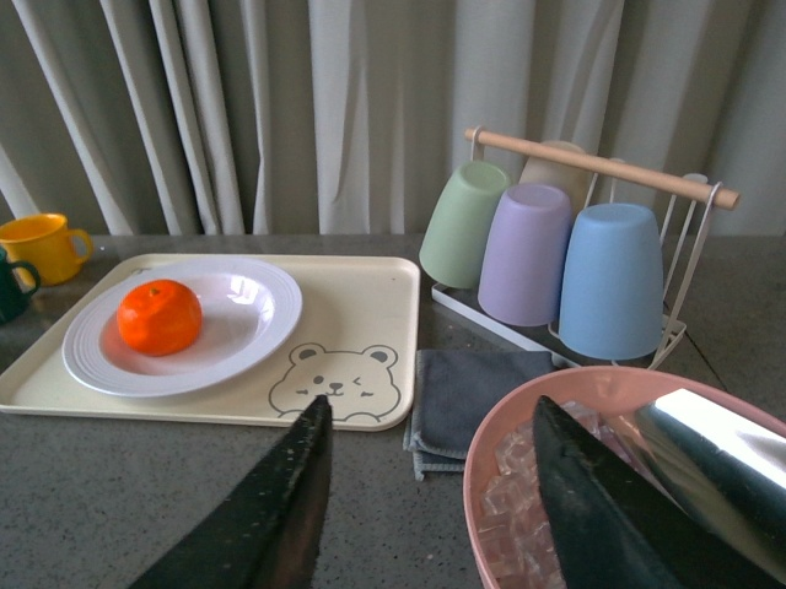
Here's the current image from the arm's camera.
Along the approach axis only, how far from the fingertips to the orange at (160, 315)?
Roughly 30 cm.
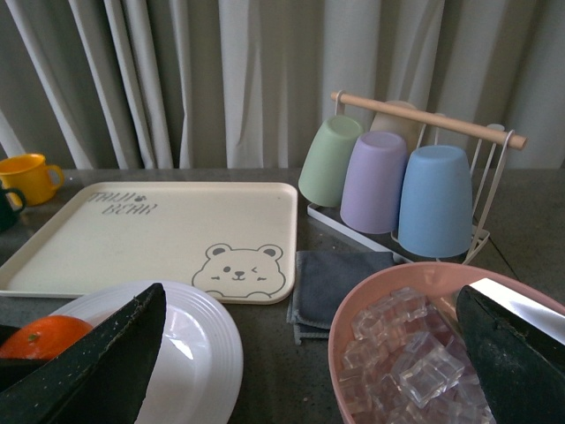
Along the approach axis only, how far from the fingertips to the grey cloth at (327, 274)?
Roughly 25 cm.
